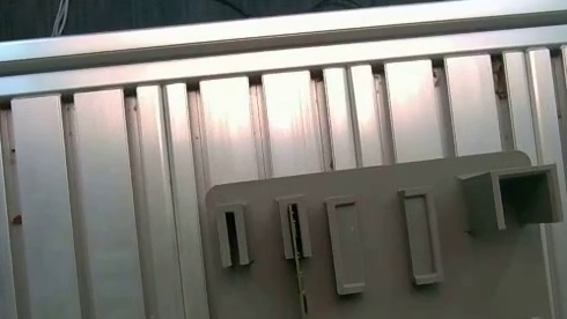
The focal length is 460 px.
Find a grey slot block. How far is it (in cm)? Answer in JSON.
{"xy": [419, 207], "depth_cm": 27.8}
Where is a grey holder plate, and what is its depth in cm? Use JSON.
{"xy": [404, 287], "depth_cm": 28.5}
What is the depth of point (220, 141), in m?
0.292
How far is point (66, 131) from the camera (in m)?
0.294
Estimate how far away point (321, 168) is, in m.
0.293
